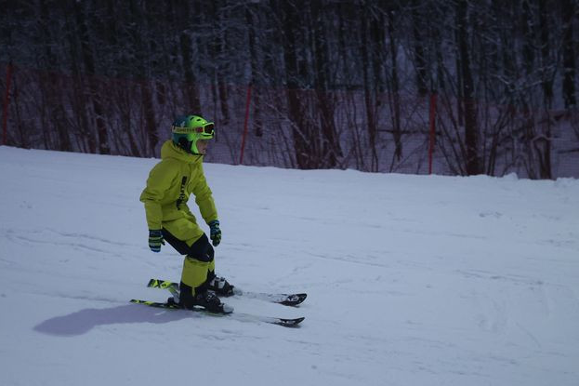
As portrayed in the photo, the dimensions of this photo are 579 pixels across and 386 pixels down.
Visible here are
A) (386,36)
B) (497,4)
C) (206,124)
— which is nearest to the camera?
(206,124)

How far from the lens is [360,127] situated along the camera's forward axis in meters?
12.3

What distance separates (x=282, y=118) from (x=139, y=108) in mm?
3837

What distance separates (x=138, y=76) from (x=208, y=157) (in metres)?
7.89

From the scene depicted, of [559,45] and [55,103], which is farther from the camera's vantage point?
[559,45]

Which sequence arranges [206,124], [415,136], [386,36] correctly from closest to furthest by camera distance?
[206,124] → [415,136] → [386,36]

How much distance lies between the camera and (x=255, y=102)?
12.3 metres

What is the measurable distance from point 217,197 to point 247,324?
14.7ft

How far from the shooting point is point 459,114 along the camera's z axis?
39.4 ft

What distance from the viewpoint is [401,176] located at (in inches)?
407

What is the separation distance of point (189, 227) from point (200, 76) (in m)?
18.3

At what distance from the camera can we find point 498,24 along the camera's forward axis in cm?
1955

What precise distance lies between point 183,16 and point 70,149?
7467 mm

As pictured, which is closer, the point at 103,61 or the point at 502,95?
the point at 502,95

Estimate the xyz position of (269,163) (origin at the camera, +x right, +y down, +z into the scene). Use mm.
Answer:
(-480, -715, 12386)

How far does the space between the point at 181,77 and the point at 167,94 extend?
609 centimetres

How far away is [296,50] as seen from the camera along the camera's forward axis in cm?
1546

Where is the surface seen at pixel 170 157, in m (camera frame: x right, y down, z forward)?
(-1.06, -0.31, 4.52)

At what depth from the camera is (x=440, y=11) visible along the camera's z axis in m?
19.7

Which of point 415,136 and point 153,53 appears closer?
point 415,136

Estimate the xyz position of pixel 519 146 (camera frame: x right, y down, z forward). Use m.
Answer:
(5.41, -1.10, 12.52)

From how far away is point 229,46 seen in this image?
21795 mm

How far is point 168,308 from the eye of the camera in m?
4.75
